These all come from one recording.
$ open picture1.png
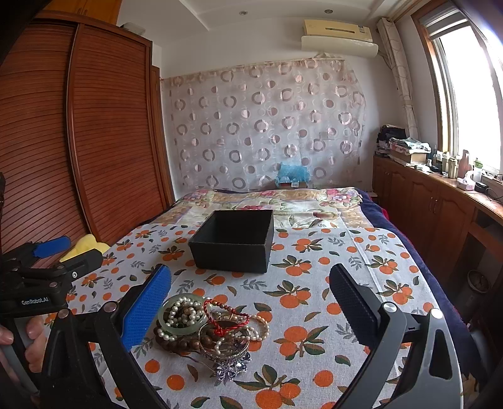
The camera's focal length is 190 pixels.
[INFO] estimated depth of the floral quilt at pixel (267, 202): 1.39 m
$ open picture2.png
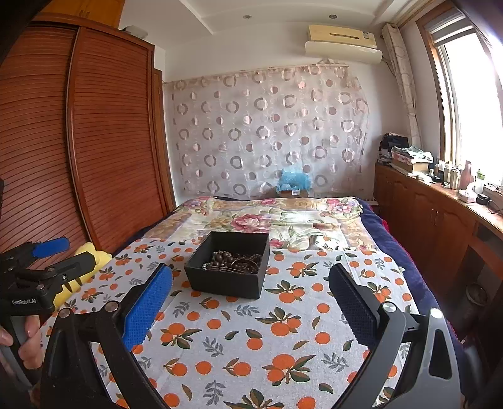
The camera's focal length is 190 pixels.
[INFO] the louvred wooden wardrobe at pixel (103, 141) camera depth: 0.80 m
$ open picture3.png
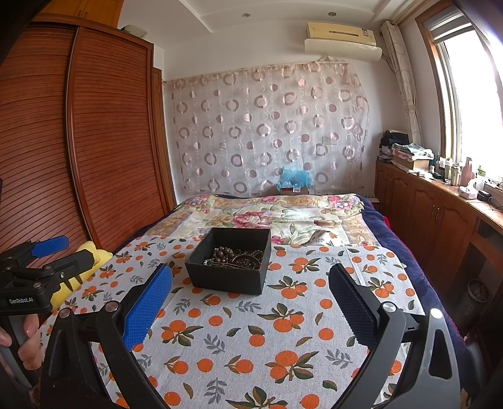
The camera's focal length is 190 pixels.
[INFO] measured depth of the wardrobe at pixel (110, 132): 0.83 m
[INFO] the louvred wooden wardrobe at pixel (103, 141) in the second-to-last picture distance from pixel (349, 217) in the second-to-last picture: 1.58 m
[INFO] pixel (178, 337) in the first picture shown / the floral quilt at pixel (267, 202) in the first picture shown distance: 1.24 m
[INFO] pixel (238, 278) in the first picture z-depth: 0.30 m
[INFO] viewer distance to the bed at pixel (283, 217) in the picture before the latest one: 1.27 m
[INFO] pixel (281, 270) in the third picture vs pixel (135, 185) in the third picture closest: Pixel (281, 270) in the third picture
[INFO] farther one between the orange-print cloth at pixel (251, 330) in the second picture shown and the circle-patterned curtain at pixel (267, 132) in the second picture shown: The circle-patterned curtain
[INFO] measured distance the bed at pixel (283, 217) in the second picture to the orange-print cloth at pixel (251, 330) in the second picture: 1.06 m
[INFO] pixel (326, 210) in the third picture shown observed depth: 1.25 m
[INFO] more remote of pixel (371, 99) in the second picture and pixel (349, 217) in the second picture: Pixel (371, 99) in the second picture
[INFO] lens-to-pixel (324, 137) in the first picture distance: 1.89 m
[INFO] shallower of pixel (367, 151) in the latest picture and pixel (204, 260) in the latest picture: Pixel (204, 260) in the latest picture
